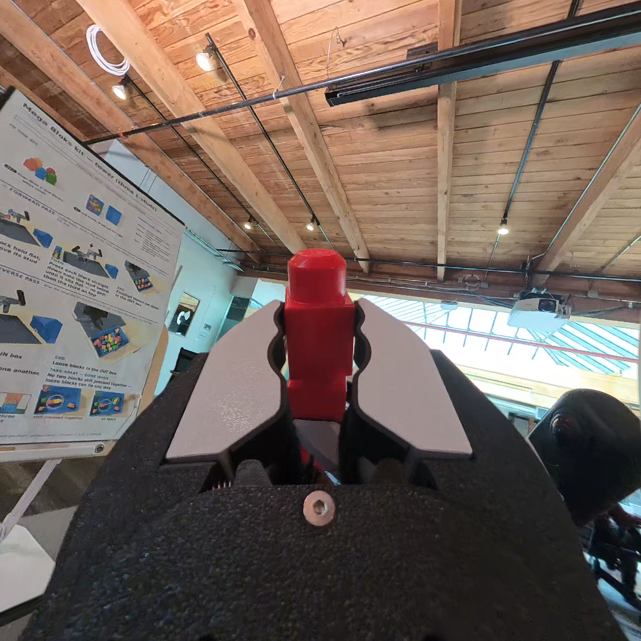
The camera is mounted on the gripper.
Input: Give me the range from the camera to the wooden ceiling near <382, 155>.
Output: ~2.81 metres
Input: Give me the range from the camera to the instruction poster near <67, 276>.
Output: ~0.38 metres
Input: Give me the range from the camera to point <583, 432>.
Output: ~0.14 metres
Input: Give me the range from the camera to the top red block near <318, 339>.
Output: ~0.12 metres
